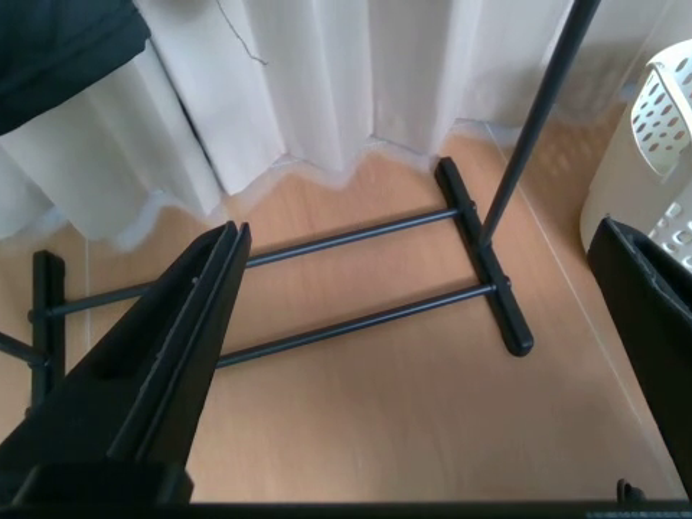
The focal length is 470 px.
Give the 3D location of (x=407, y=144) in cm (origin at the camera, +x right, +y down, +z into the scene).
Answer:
(13.1, -24.5, 100.5)

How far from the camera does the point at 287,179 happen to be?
1.02 metres

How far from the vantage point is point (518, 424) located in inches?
29.13

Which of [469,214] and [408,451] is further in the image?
[469,214]

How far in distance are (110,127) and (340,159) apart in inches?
15.92

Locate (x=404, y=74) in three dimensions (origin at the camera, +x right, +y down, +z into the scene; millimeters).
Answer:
(106, -337, 851)

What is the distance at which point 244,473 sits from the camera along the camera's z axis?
735 millimetres

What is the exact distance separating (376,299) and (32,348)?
59.2 cm

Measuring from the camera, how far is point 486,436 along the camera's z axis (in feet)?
2.41

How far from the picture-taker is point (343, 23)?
747 mm

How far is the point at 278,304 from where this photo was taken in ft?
2.88

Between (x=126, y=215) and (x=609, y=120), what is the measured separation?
1.06m

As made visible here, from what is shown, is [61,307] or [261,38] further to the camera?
[61,307]

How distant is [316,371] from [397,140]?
51.1cm

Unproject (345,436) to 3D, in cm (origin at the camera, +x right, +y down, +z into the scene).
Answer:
(-0.1, 28.3, 75.2)

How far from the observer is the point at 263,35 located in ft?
2.36

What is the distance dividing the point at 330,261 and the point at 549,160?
53.6cm

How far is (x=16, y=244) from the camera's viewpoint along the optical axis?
976 millimetres

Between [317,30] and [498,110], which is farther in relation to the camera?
[498,110]

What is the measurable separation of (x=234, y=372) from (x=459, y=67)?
2.258 ft

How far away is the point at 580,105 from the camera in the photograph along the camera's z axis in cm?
102.1
